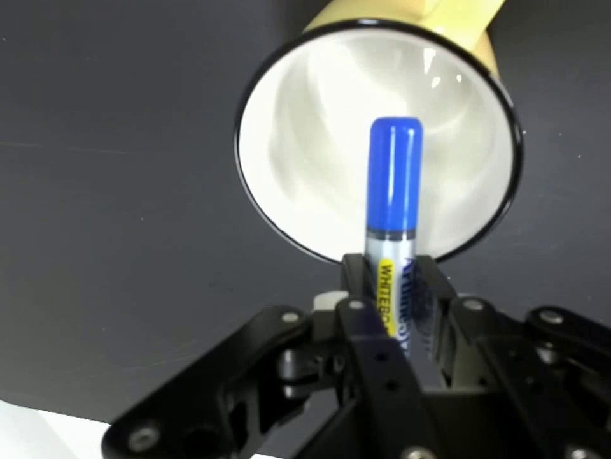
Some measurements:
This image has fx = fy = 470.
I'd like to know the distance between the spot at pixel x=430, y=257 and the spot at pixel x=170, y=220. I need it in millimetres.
Approximately 208 mm.
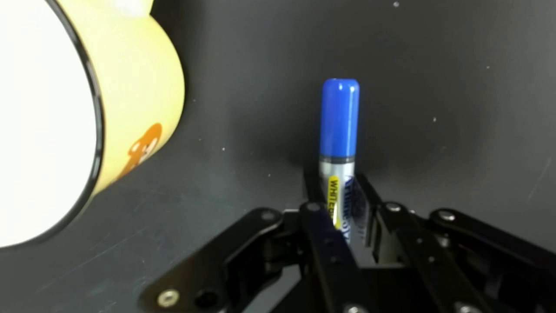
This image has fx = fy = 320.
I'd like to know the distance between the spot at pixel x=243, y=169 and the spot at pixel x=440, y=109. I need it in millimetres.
Approximately 107 mm.
